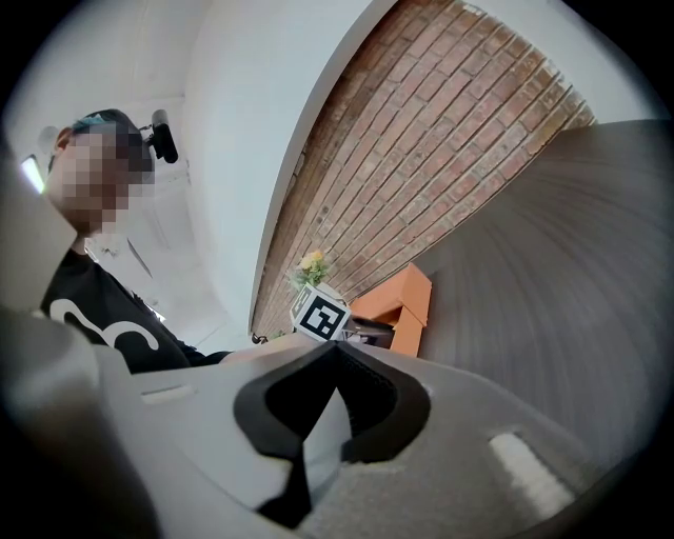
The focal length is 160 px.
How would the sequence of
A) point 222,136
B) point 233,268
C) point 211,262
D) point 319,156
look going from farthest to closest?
point 211,262, point 233,268, point 222,136, point 319,156

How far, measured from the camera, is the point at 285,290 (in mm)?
1424

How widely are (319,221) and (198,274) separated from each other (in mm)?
3824

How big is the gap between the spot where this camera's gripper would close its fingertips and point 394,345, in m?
0.175

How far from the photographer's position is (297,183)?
2.523 ft

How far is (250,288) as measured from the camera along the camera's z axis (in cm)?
160.3

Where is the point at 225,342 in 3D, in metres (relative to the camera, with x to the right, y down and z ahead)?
(-3.014, 2.103, 3.526)

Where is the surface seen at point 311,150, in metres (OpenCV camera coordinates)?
(-0.120, -0.529, 0.631)

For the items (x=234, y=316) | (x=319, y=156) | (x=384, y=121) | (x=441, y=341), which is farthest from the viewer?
(x=234, y=316)

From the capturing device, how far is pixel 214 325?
3.535 meters

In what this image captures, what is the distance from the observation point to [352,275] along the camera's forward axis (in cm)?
88.5

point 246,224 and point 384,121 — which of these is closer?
point 384,121

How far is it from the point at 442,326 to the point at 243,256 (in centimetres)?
143.9

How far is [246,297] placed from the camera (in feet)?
6.082

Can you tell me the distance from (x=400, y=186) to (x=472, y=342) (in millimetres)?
544

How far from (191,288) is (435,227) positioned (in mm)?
4774

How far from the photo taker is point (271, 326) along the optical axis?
2448mm

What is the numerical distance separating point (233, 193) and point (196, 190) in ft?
3.136

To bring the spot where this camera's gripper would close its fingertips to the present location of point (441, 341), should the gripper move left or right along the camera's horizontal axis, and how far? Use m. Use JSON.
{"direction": "right", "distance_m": 0.178}

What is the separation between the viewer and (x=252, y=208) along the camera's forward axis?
85.7cm

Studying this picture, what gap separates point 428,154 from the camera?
427mm

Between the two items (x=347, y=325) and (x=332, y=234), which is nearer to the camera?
(x=347, y=325)

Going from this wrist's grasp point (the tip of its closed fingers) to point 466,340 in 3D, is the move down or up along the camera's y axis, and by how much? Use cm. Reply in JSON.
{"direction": "down", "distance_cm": 5.5}

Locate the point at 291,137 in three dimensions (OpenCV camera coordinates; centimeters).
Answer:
(-17.8, -49.3, 50.2)

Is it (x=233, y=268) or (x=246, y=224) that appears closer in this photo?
(x=246, y=224)

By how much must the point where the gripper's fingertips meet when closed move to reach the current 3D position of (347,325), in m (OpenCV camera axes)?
(0.023, 0.048, 0.148)

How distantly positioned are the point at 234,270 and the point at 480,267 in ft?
6.511
